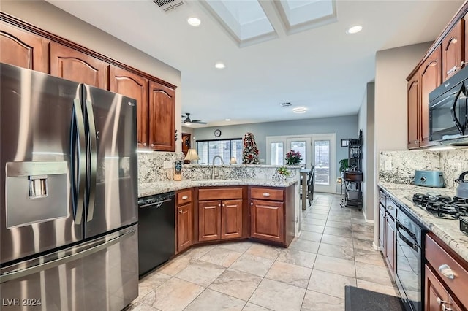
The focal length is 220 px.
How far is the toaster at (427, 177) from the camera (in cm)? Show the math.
Edges: (413, 179), (444, 180)
Actual size ≈ 34.2 cm
Size in pixels = √((444 − 413)² + (180 − 179)²) = 31 px
Depth = focal length × actual size ÷ size in pixels = 220 × 34.2 ÷ 31 = 242.7 cm
